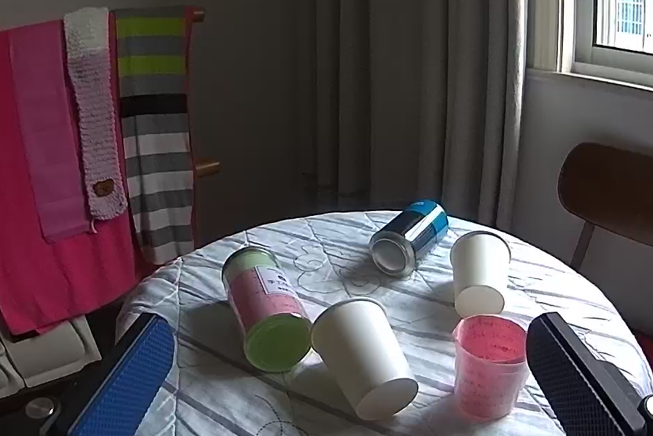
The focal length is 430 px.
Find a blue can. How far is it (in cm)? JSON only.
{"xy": [396, 248], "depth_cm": 50.0}
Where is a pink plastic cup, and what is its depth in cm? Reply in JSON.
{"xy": [493, 370], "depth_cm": 27.8}
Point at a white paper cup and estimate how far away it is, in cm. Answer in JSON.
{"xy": [354, 341], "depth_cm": 32.1}
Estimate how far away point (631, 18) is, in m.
0.883
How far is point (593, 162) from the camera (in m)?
0.824
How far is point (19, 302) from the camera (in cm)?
88.1
